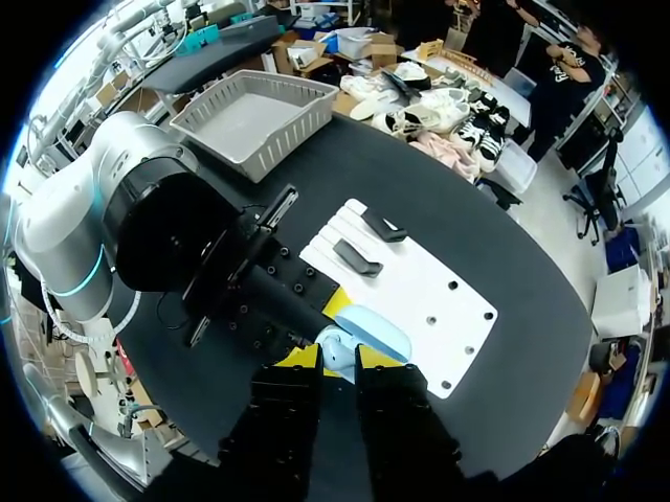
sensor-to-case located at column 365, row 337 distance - 11 centimeters.
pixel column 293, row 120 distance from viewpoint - 30 centimeters.
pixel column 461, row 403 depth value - 25 centimeters.
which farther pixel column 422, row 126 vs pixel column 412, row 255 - Pixel column 422, row 126.
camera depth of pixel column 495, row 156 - 60 centimeters.
